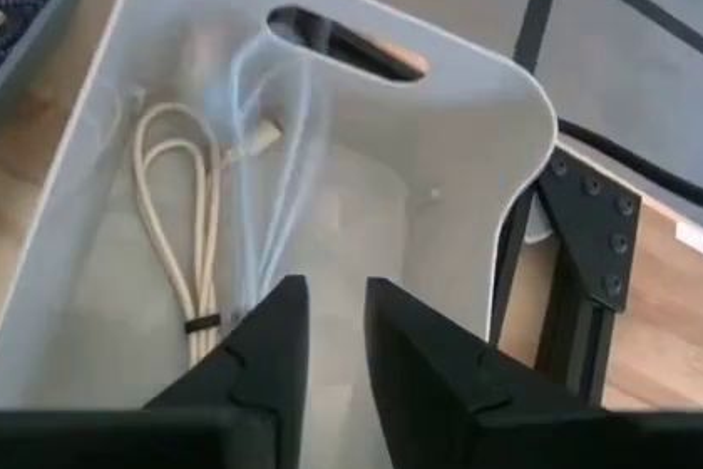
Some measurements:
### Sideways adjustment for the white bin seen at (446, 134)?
Right by 0.050 meters.

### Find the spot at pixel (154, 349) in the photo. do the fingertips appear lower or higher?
Higher.

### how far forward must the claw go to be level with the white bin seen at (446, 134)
Approximately 0.104 meters.

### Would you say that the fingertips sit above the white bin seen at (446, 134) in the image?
No.

